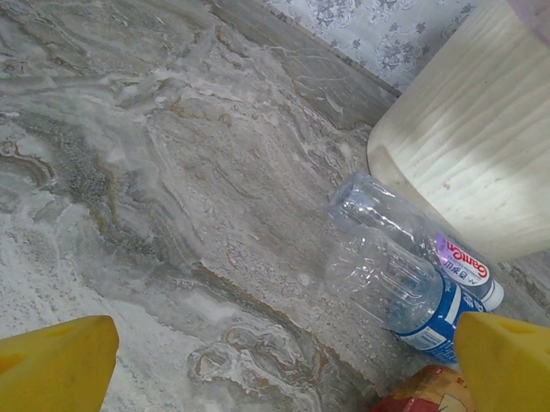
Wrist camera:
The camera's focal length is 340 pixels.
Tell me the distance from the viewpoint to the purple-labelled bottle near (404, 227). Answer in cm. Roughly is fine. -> Its depth is about 29 centimetres.
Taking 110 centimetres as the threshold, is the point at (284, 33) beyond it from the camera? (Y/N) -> N
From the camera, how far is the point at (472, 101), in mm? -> The point at (472, 101) sits about 266 millimetres away.
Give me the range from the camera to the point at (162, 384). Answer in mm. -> Roughly 200 millimetres.
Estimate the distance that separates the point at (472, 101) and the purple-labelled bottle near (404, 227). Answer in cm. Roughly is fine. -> About 11 centimetres, straight-line.
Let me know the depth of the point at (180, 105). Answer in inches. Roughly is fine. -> Roughly 12 inches from the viewpoint.
